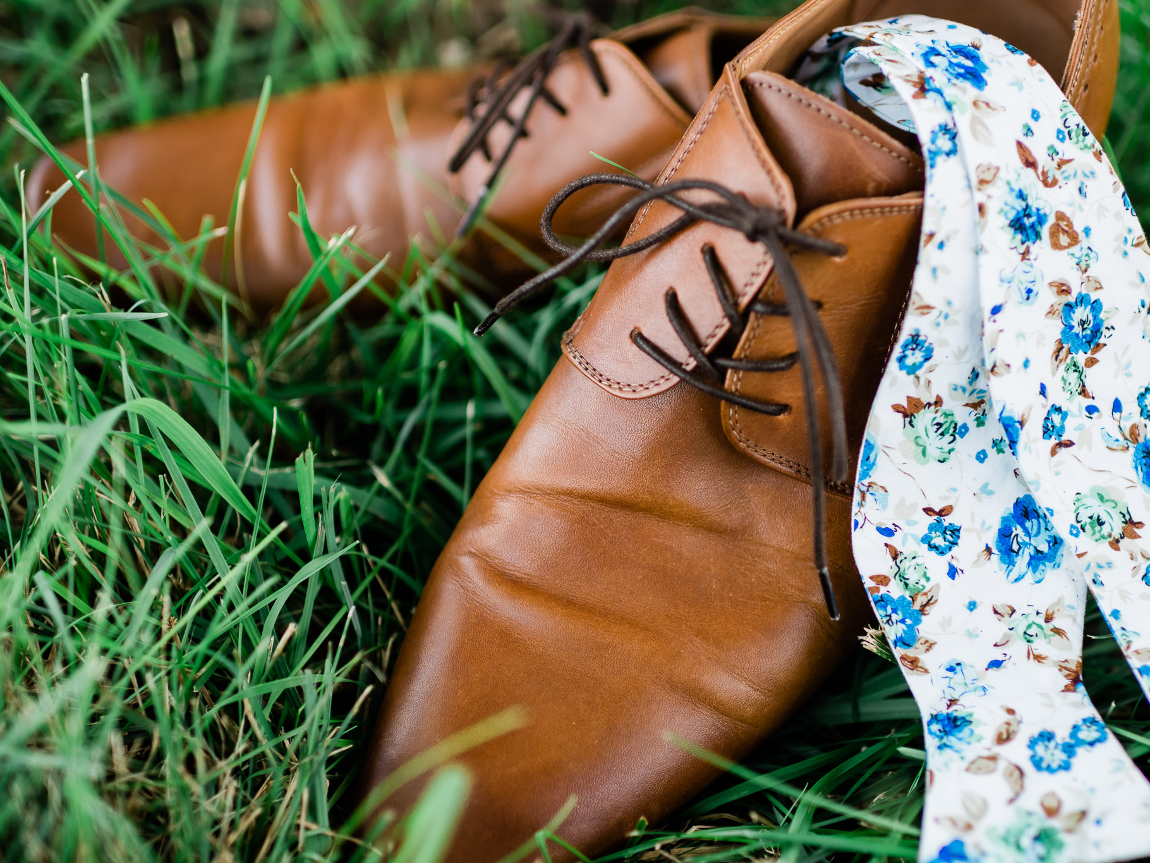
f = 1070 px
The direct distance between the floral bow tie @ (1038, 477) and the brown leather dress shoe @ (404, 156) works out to 8.2 in.
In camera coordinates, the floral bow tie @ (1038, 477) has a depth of 9.6 in.
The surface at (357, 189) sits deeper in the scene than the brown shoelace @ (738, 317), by 3.7 in.
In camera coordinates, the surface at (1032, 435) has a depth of 9.5 in.
